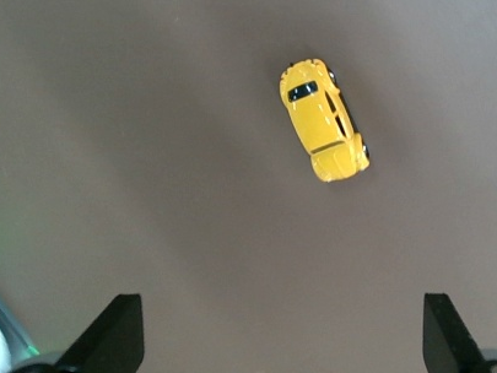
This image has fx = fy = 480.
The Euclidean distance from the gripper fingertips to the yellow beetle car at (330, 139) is 0.227 m.
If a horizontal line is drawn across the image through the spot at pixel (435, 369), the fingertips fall above it.
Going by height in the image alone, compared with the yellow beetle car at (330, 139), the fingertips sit lower.
